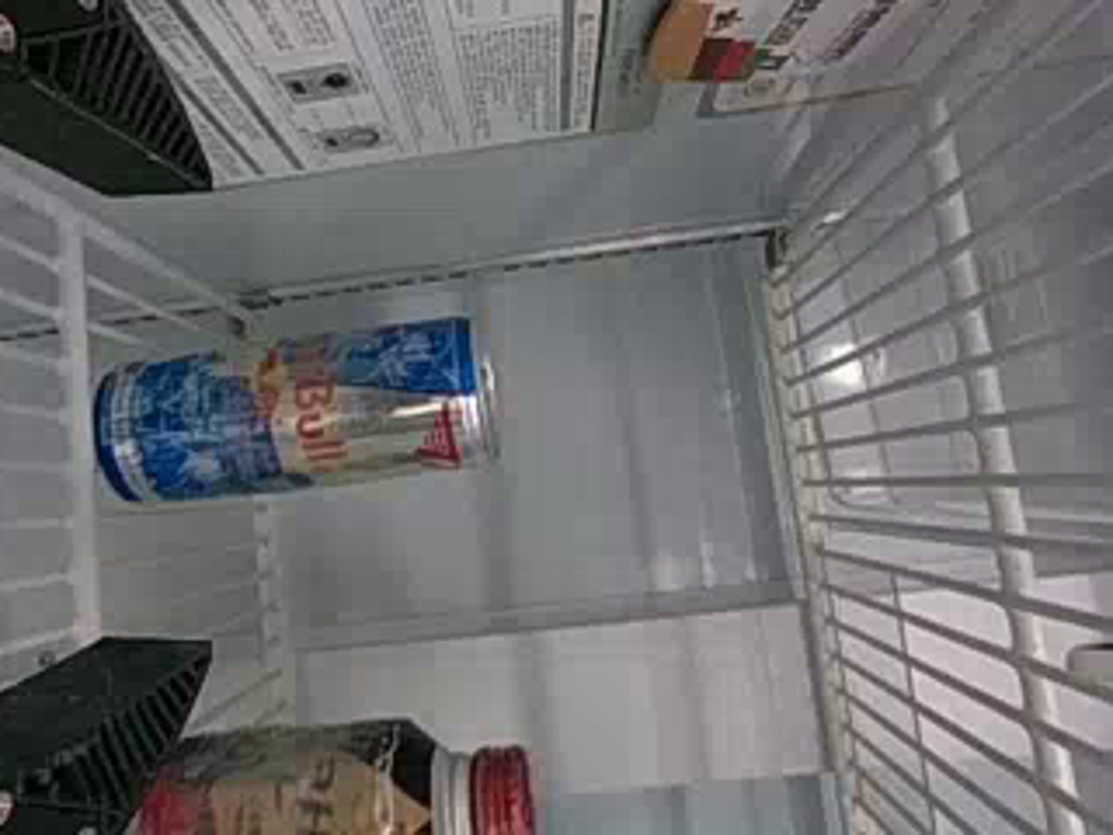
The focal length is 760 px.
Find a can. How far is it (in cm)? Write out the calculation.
Position in the image: (359, 408)
Edges: (99, 440), (493, 389)
Apparent size = √((493 - 99)² + (440 - 389)²) = 397 px
Actual size ≈ 13.0 cm
Distance from the camera = focal length · actual size / apparent size = 760 · 13.0 / 397 = 24.9 cm
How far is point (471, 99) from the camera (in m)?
0.230
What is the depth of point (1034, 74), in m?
0.185
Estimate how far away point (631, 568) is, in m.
0.404
